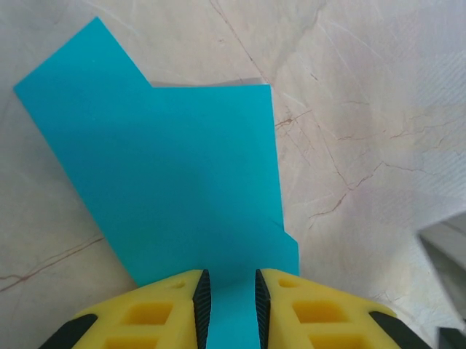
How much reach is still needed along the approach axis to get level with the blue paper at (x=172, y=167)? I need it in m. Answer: That'd be 0.007 metres.
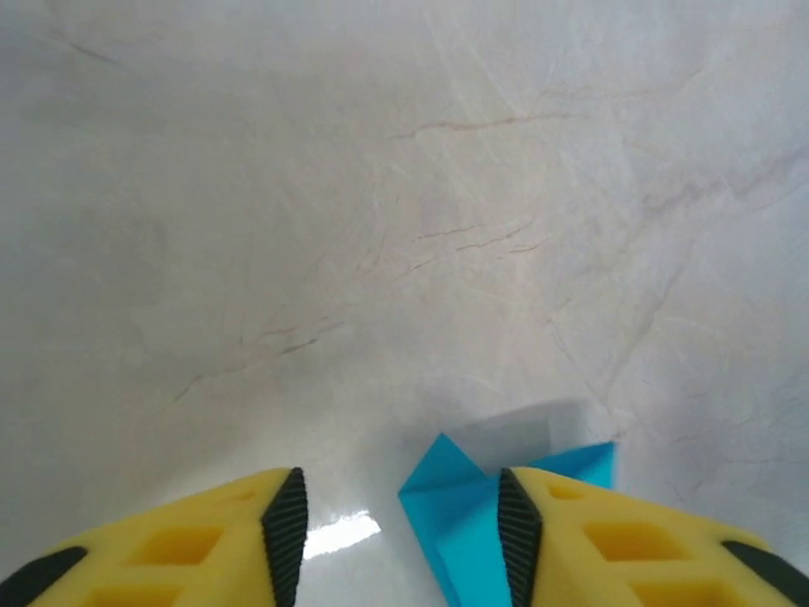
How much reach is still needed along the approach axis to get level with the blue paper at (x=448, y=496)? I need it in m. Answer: That'd be 0.029 metres.
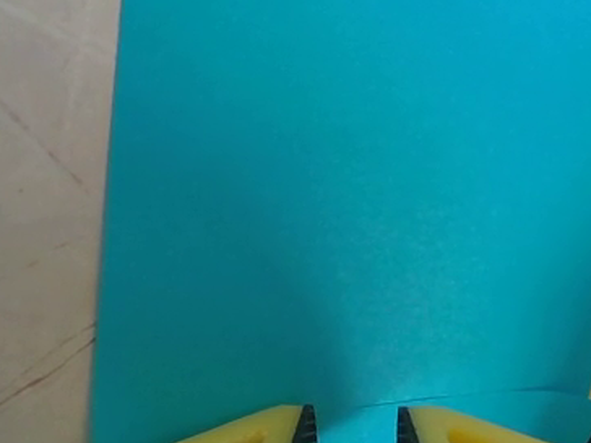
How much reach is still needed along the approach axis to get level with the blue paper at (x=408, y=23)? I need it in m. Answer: That'd be 0.025 metres.
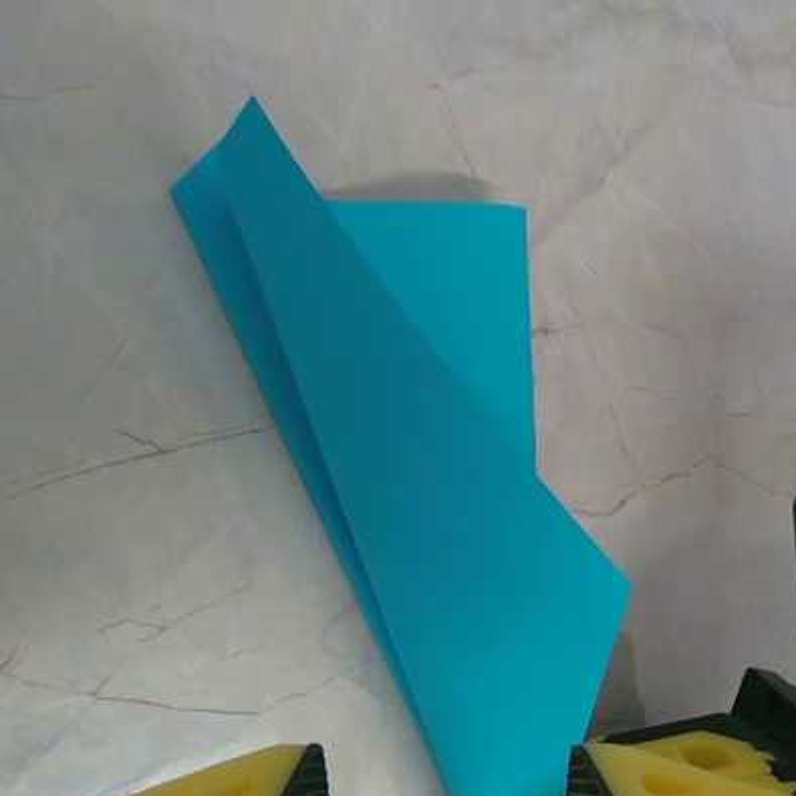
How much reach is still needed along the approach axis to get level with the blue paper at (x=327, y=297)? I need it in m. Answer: That'd be 0.056 metres.
